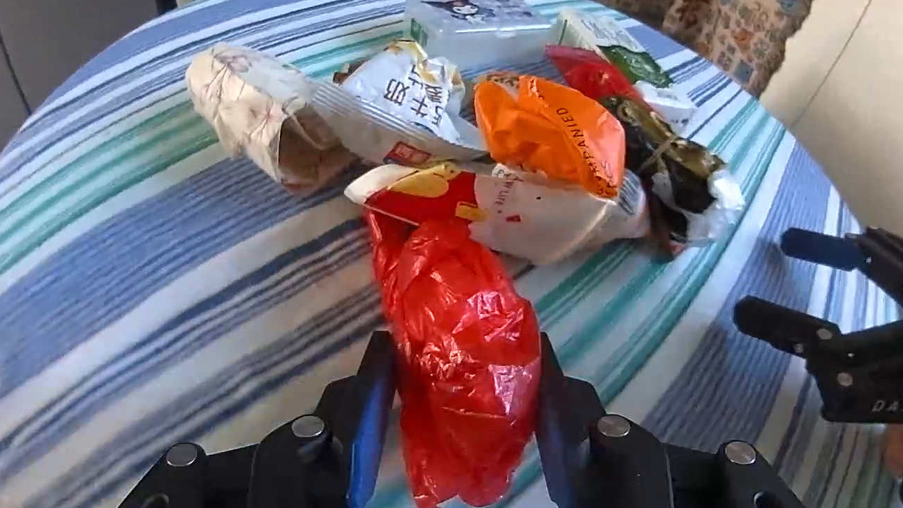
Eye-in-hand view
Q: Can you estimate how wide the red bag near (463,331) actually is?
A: 35 millimeters
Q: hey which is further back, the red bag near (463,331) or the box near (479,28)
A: the box
